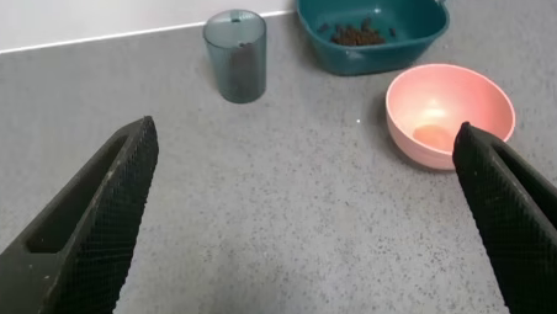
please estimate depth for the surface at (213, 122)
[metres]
about 0.569 m
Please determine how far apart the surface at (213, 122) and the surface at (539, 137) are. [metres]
about 0.442 m
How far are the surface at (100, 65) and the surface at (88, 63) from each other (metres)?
about 0.025 m
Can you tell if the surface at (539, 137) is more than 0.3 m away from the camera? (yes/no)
yes
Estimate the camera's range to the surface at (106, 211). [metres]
about 0.086 m
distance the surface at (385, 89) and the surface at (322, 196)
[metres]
about 0.211 m
